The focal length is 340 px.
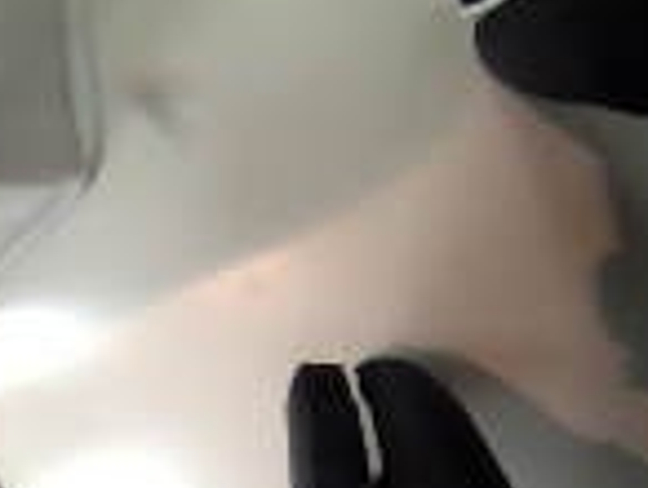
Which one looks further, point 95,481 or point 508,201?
point 95,481

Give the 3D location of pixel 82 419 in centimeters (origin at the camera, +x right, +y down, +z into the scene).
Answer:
(-6.9, 5.1, 7.4)

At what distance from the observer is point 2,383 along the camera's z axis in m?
0.086

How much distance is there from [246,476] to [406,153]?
0.070 meters

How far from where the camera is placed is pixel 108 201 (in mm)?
67

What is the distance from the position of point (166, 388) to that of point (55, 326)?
0.042m

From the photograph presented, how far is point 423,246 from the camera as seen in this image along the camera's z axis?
0.055 meters

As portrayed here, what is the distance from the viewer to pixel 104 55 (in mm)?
63

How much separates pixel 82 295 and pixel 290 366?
57 millimetres

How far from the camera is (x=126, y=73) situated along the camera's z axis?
0.063m

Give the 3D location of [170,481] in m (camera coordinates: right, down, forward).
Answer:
(-0.036, 0.060, 0.067)

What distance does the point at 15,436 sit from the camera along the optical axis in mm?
87

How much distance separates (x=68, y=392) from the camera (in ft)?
0.248

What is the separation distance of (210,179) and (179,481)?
73 mm

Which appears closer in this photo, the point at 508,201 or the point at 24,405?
the point at 508,201

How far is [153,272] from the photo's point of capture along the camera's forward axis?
0.066 m

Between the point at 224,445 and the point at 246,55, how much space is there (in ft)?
0.255

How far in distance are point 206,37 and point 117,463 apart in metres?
0.110

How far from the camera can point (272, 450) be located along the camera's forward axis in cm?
6.0

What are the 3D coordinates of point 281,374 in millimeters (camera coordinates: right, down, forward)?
(-7, 24, 59)

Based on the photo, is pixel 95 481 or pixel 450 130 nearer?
pixel 450 130
